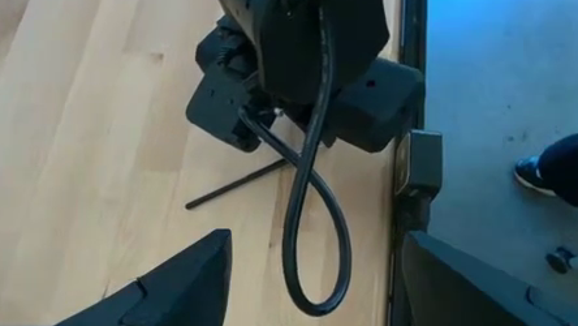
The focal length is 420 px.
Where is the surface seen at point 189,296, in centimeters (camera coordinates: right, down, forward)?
(-1.7, 2.3, 7.0)

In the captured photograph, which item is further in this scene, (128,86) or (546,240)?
(546,240)

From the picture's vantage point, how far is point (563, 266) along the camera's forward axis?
3.519 feet

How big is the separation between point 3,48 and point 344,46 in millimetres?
444

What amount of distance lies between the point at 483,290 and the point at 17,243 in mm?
423

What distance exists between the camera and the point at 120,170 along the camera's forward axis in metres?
0.40

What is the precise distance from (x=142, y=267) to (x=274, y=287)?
0.383 feet

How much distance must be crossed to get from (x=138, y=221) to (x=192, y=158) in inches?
2.94

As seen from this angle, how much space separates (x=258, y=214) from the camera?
36.9 cm

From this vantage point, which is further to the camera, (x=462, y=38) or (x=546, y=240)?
(x=462, y=38)

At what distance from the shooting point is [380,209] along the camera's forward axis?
362mm

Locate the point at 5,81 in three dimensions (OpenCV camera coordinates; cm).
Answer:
(-31.1, -8.9, 45.2)

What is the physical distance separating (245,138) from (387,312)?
0.578 ft

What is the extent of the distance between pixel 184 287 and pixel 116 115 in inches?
15.37

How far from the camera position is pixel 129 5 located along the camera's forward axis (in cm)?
47.5

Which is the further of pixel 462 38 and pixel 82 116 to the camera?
pixel 462 38

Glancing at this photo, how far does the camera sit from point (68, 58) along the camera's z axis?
1.494ft

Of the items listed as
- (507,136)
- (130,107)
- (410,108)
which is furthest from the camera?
(507,136)

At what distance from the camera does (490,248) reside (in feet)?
3.71

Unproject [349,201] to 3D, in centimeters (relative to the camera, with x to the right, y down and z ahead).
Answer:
(5.2, 3.3, 36.7)

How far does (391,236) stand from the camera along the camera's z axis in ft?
1.16

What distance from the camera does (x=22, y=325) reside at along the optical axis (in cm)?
35.0

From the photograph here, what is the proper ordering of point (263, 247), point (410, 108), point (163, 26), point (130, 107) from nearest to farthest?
point (410, 108)
point (263, 247)
point (130, 107)
point (163, 26)
